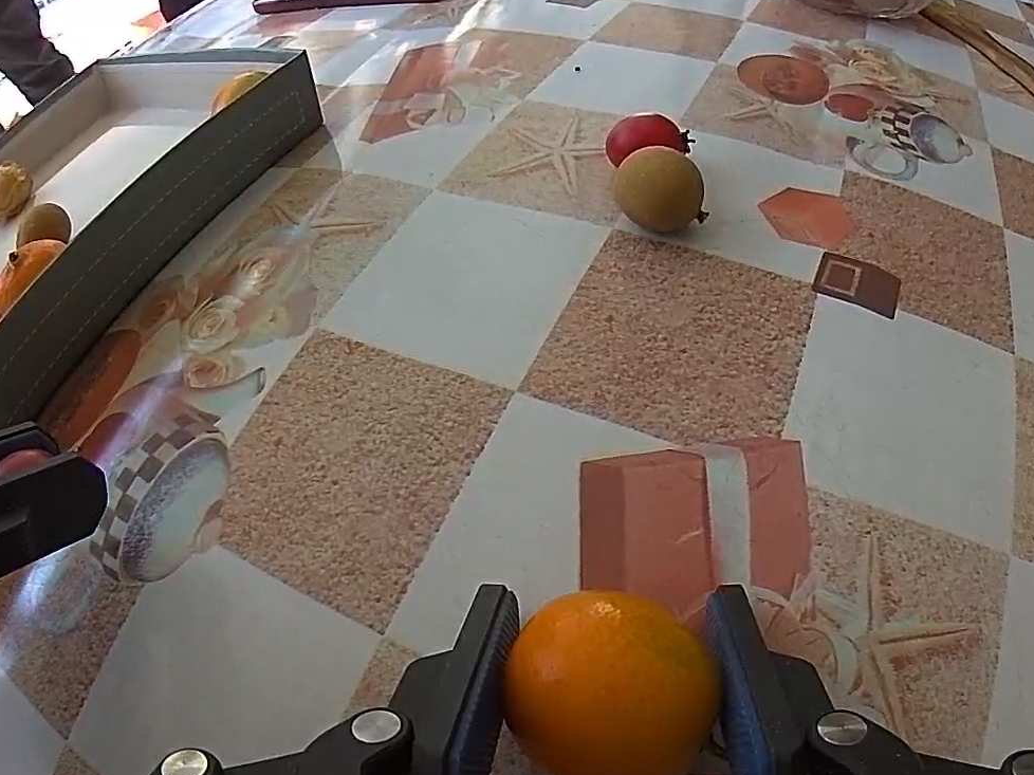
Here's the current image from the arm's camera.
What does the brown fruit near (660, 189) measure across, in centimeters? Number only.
2.6

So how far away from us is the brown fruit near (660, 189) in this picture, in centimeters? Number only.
17.2

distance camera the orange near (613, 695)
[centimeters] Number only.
8.9

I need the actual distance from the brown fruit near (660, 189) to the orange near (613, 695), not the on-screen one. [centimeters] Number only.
13.5

